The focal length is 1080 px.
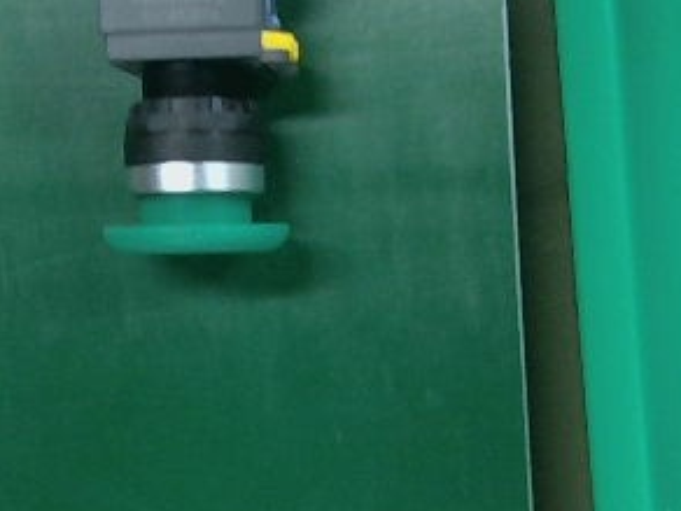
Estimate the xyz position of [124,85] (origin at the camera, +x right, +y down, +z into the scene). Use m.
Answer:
(-0.047, -0.037, 0.235)

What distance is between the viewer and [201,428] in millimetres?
242

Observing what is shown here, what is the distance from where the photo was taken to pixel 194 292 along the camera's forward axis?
9.41 inches

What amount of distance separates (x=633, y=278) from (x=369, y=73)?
0.093 metres

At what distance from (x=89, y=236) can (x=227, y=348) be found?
1.56 inches

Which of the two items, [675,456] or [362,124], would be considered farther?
[675,456]

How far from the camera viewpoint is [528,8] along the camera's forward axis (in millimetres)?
299

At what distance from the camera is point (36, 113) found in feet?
0.775

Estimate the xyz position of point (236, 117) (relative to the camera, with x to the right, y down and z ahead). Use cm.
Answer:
(-2.1, -2.8, 22.2)

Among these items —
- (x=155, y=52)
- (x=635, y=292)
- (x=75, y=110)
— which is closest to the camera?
(x=155, y=52)

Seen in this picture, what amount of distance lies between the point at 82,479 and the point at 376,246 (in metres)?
0.086

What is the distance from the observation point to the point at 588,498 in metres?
0.310

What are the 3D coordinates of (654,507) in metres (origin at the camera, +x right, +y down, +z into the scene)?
(0.082, 0.066, 0.285)

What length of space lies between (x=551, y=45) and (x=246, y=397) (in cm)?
13.2

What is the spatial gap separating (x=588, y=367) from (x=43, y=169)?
14.4 centimetres

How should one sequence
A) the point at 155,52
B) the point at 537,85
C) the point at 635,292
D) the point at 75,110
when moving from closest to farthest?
the point at 155,52 < the point at 75,110 < the point at 635,292 < the point at 537,85

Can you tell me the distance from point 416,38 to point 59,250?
0.091 m

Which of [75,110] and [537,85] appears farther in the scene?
[537,85]

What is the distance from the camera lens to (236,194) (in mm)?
225

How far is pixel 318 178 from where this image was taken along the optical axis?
0.235 meters

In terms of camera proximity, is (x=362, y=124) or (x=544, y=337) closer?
(x=362, y=124)

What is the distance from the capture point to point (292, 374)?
0.240 m

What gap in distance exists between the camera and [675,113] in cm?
29.9
